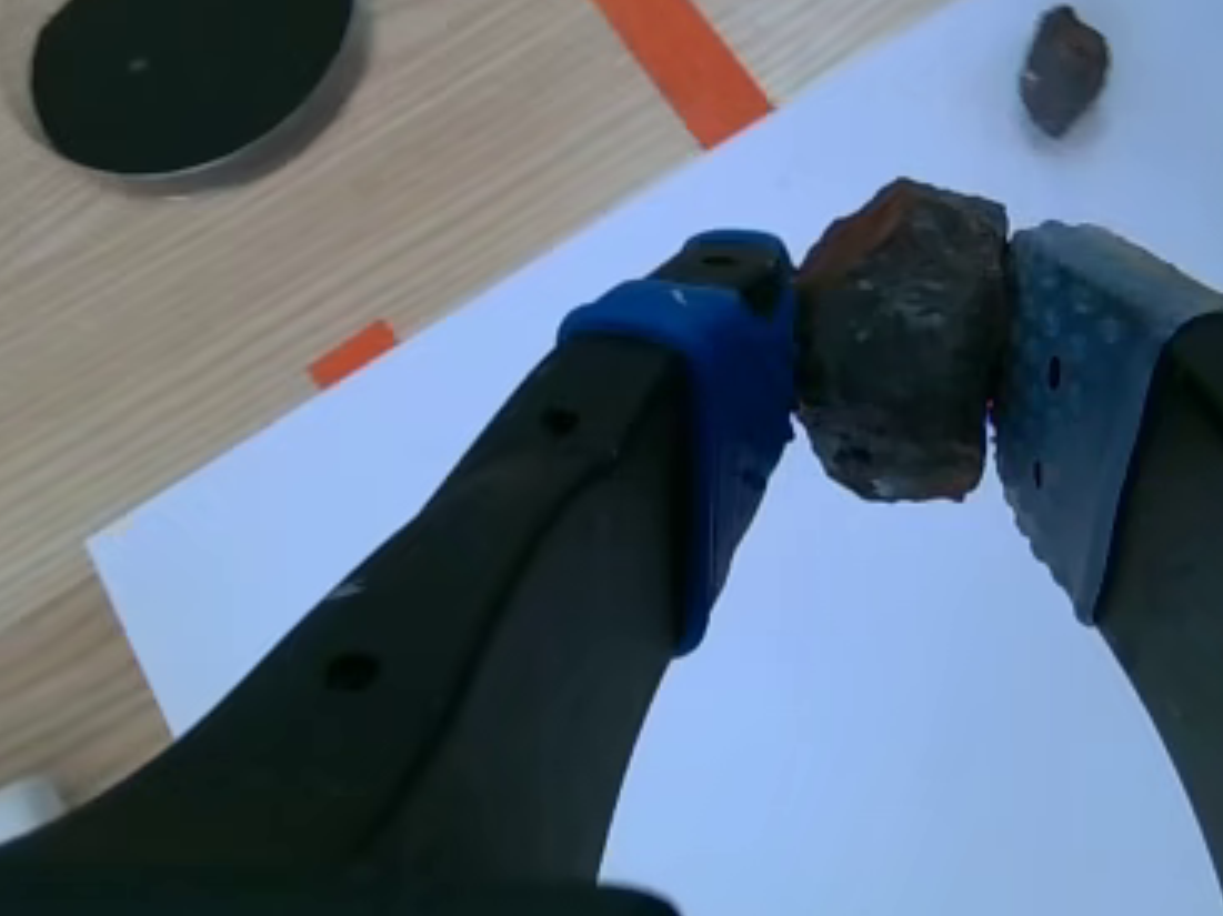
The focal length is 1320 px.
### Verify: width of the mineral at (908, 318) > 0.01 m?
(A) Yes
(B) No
A

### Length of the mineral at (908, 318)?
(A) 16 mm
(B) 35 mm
B

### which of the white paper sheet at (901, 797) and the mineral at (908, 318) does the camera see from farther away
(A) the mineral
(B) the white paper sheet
B

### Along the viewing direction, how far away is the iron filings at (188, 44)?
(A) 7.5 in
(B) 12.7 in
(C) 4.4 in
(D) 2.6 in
B

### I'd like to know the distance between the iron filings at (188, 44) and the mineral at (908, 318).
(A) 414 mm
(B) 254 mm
B

